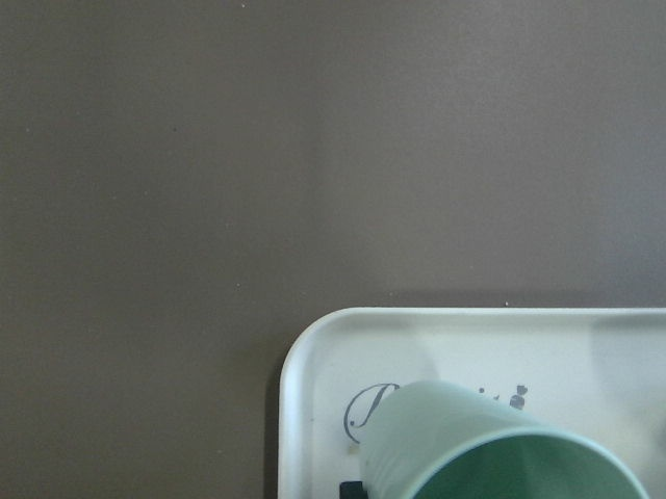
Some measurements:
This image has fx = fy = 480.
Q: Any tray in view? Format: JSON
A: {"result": true}
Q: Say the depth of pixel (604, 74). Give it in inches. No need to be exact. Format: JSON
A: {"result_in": 10}
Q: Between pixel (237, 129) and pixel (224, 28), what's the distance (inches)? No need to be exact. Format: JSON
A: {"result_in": 2}
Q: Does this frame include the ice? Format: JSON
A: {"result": false}
